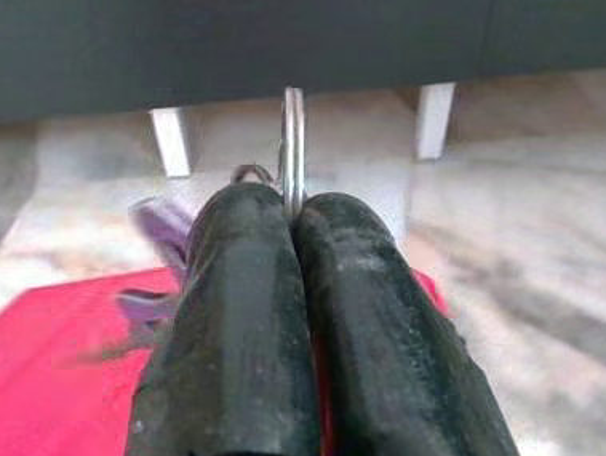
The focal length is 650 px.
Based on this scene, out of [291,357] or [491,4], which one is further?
[491,4]

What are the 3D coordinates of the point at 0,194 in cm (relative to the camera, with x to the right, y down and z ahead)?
(-48.8, -5.3, 100.7)

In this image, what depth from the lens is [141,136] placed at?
3.565ft

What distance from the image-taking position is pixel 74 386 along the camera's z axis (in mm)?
313

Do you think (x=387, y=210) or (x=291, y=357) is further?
(x=387, y=210)

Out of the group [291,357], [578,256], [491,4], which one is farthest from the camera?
[578,256]

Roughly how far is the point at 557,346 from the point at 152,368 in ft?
2.77

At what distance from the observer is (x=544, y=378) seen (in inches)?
31.66

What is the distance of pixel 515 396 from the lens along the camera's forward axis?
790 millimetres

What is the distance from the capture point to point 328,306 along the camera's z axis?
6.7 cm

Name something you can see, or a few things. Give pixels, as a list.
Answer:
- thin metal key ring (291, 151)

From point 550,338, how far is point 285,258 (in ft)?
2.74

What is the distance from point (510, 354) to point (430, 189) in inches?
10.98

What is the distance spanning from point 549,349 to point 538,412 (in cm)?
8.6

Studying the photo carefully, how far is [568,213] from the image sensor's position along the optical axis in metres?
0.96

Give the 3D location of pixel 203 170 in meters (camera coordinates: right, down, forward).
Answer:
(-0.162, -0.092, 1.032)

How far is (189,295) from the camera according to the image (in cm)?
6.7

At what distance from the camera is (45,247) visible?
93.7cm
